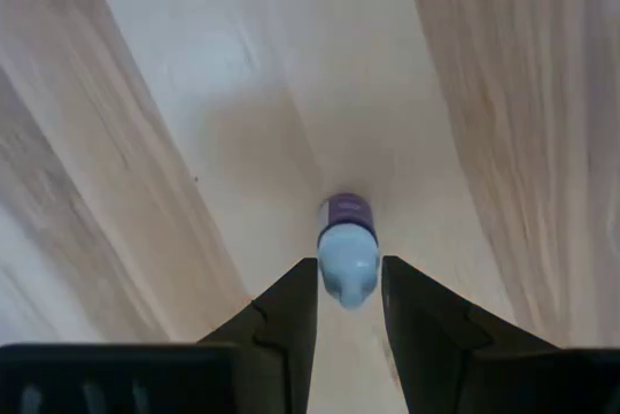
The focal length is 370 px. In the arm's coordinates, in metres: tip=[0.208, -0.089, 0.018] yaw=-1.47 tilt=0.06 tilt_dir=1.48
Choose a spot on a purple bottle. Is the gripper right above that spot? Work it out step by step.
Purple bottle: at (348, 244)
Where the gripper would land: (353, 275)
Error right in the picture ≈ -0.002 m
Error up in the picture ≈ 0.011 m
Picture right, in the arm's axes = (cos(yaw), sin(yaw)) = (cos(-1.47), sin(-1.47)) = (0.101, -0.995)
Picture up, in the arm's axes = (-sin(yaw), cos(yaw)) = (0.995, 0.101)
Move = error right × picture right + error up × picture up = -0.002 × (0.101, -0.995) + 0.011 × (0.995, 0.101) = (0.011, 0.003) m
Goal = tip + move = (0.208, -0.089) + (0.011, 0.003) = (0.219, -0.086) m
Length of the move = √(0.011² + 0.003²) = 0.011 m
Lined up (within 0.02 m)? 0.011 < 0.02, so yes
